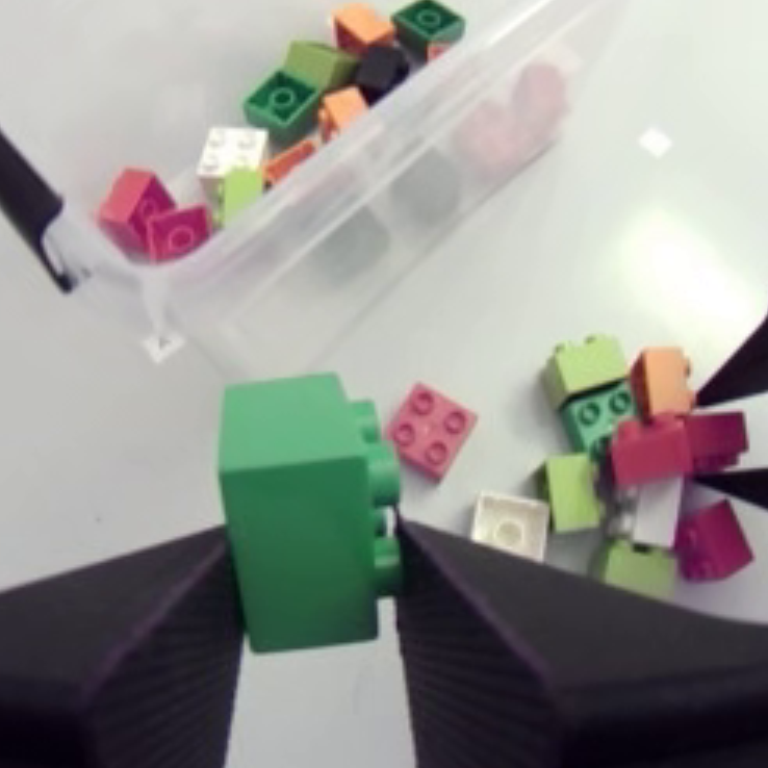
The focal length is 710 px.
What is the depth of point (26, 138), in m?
0.288
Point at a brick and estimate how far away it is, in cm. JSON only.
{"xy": [304, 504], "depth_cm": 9.6}
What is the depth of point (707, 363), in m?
0.318
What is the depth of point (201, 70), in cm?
33.9
